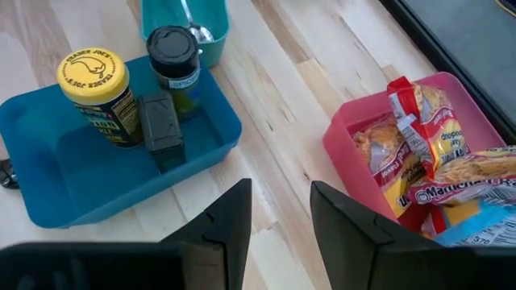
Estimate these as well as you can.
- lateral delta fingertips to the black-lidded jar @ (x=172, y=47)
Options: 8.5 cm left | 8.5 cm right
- 8.5 cm left
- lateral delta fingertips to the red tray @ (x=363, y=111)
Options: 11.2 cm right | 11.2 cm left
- 11.2 cm right
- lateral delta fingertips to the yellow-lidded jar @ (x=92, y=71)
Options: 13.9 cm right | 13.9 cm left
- 13.9 cm left
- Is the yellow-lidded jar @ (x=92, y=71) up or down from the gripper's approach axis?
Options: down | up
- up
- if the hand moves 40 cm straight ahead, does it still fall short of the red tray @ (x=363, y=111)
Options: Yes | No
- No
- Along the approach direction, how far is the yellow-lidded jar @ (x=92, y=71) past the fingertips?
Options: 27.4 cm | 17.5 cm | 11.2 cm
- 11.2 cm
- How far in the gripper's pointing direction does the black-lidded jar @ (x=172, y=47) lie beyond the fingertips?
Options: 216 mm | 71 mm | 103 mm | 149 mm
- 149 mm
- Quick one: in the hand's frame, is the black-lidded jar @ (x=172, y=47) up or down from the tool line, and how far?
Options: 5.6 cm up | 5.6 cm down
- 5.6 cm up
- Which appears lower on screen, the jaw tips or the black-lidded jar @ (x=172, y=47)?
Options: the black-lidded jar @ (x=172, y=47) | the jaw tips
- the jaw tips
